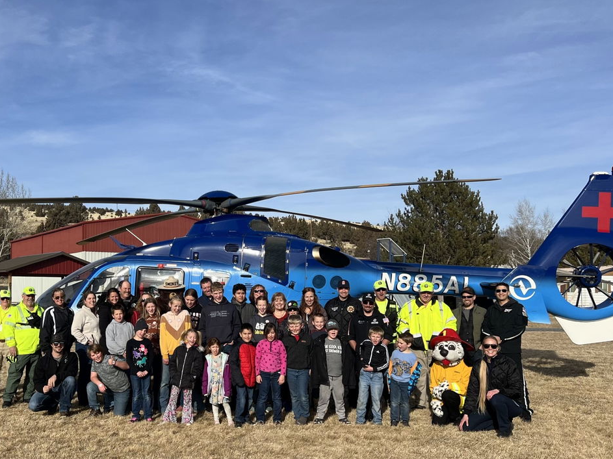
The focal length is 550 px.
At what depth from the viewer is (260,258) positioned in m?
9.96

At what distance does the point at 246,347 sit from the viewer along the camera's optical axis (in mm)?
7467

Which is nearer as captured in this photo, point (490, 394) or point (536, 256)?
point (490, 394)

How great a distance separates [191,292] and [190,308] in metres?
0.25

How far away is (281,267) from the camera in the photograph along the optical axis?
32.6ft

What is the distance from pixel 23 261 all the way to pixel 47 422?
73.5 ft

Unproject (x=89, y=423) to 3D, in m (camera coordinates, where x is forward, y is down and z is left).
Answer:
(7.26, 2.60, 2.91)

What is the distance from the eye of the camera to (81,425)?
7.17 meters

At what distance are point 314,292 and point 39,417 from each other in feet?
14.5

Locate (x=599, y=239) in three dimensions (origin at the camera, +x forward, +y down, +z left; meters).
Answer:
(10.52, 0.18, -5.40)

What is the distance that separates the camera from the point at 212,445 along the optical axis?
21.4 ft

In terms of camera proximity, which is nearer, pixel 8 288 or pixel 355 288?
pixel 355 288

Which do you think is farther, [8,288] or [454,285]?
[8,288]

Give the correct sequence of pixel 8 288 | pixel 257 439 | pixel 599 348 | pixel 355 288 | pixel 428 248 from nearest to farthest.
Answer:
pixel 257 439 < pixel 355 288 < pixel 599 348 < pixel 428 248 < pixel 8 288

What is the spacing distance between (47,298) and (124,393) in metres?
3.15

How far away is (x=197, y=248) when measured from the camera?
10.2 m

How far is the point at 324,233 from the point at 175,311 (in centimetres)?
6269

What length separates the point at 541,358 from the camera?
14634 millimetres

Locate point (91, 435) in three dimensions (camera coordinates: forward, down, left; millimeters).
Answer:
(6780, 2575, 2678)

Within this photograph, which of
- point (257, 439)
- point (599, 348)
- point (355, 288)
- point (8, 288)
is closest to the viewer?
point (257, 439)

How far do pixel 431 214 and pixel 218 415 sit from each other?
25944 millimetres

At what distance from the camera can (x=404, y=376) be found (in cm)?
758

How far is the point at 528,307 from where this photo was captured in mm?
10211
